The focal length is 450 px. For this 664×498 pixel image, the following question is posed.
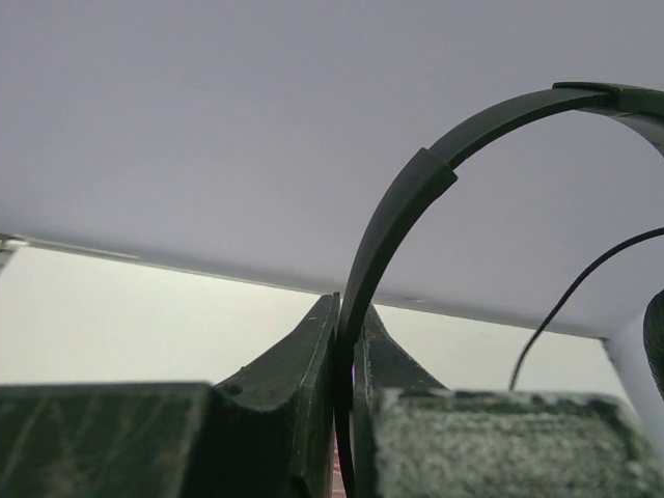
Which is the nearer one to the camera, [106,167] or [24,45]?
[24,45]

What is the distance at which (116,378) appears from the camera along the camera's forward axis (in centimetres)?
61.9

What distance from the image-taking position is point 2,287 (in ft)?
2.194

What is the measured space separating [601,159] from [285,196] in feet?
1.544

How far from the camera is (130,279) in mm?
734

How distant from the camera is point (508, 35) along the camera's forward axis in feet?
1.682

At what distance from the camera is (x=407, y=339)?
79.2 centimetres

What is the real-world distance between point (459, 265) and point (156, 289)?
51.1 cm

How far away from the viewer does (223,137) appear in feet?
2.026

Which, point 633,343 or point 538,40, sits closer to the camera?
point 538,40

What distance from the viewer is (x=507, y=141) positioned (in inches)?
24.18

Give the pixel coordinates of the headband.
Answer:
(542,114)

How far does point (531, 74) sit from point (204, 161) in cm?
44.8

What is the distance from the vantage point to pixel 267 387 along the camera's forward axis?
76mm

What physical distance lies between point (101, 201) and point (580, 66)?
0.691 m

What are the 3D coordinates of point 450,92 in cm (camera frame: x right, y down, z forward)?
(15.2, -19.9, 56.5)

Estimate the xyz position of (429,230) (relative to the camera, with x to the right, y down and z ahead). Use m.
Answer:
(0.161, -0.030, 0.736)

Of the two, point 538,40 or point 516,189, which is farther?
point 516,189
